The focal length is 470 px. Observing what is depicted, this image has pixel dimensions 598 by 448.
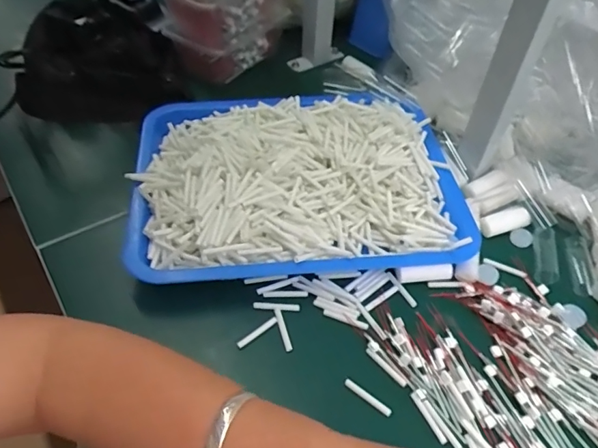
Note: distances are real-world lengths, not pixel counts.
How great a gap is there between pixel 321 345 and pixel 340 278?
70 millimetres

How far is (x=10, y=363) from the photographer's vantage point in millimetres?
294

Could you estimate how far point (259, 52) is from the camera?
0.640 m

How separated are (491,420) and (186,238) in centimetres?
28.6

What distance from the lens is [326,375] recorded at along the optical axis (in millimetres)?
378

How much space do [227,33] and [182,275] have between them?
1.098 feet

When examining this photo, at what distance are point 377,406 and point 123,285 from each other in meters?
0.239

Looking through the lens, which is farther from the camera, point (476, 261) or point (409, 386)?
point (476, 261)

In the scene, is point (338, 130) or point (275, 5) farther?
point (275, 5)

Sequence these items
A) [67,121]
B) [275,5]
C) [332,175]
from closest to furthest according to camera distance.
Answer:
[332,175] < [67,121] < [275,5]

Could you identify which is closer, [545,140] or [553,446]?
[553,446]

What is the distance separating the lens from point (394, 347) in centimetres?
39.6

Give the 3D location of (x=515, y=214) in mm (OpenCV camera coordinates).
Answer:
(221, -9, 484)

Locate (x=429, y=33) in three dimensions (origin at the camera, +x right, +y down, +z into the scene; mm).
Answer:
(144, -211, 524)

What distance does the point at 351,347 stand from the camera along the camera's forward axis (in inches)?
15.60

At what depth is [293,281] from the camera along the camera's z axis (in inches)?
17.01

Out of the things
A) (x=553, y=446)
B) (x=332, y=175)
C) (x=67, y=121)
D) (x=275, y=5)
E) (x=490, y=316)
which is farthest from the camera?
(x=275, y=5)

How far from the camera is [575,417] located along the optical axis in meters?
0.361

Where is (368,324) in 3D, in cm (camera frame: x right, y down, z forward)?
(6.1, 8.7, 41.1)

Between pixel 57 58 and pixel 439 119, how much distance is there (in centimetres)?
46.1

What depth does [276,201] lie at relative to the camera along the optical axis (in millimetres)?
436

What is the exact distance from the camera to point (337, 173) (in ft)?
1.597

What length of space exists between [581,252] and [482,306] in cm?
13.4
